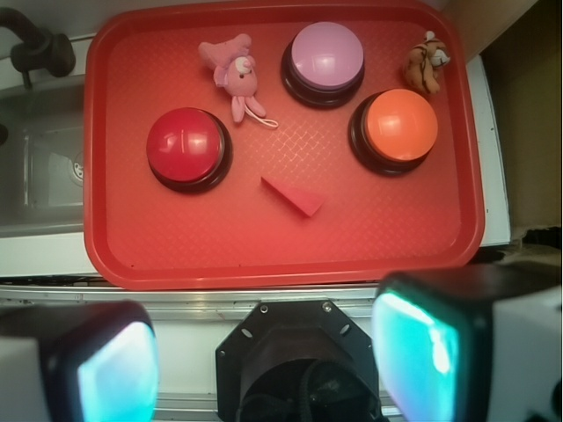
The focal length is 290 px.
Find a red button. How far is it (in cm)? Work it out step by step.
Position in the image: (186, 146)
Endpoints: (146, 150), (231, 150)
Apparent span = 231 - 146 = 85 px
Physical span ~ 8.3 cm
Depth = focal length * physical span / apparent span = 290 * 8.3 / 85 = 28.3 cm
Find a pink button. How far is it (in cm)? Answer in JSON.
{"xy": [326, 57], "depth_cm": 27.6}
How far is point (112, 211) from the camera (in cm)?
29.9
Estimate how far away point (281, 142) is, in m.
0.303
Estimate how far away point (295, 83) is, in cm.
29.2
